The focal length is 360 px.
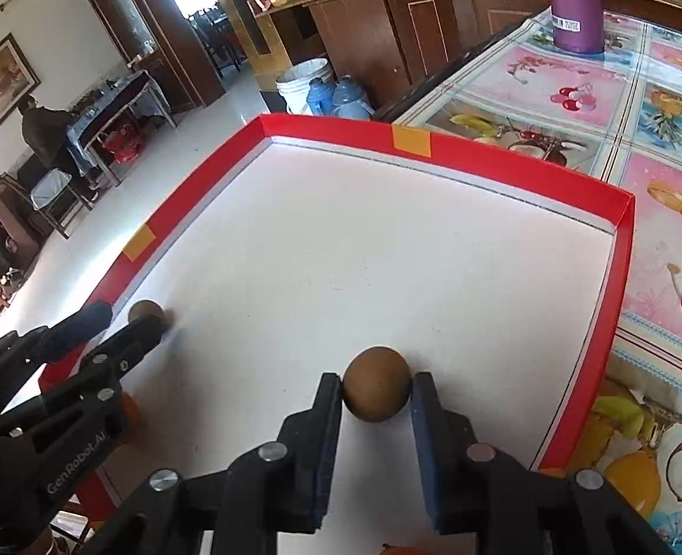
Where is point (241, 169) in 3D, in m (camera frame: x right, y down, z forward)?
(-0.078, -0.084, 0.265)

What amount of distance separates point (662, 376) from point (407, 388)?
0.11 m

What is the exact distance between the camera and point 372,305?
16.1 centimetres

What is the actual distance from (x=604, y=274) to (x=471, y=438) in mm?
110

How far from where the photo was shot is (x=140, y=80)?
2.71 m

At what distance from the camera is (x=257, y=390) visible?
0.502ft

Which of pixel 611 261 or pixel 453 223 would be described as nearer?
pixel 611 261

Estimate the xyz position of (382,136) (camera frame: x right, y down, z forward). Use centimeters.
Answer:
(2.3, -8.5, 20.4)

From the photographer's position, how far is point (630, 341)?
0.379 ft

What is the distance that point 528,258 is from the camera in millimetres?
151

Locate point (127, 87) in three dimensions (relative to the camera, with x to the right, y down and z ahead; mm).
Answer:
(-2041, -1785, 2632)

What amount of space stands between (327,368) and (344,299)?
0.111 feet

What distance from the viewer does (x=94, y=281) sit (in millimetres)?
1940

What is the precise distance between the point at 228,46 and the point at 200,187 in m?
4.34

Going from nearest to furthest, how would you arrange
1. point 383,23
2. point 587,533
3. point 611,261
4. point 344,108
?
point 587,533, point 611,261, point 383,23, point 344,108

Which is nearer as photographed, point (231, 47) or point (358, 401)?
point (358, 401)

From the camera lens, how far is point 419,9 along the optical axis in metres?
1.06

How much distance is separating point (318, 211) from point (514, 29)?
37.1 centimetres

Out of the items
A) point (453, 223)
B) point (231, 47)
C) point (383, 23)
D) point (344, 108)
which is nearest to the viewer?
point (453, 223)

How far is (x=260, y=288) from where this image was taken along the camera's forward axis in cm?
18.8

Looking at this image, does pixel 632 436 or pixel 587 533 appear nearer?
pixel 587 533

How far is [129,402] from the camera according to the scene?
0.508 feet

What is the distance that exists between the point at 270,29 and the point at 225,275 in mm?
1978
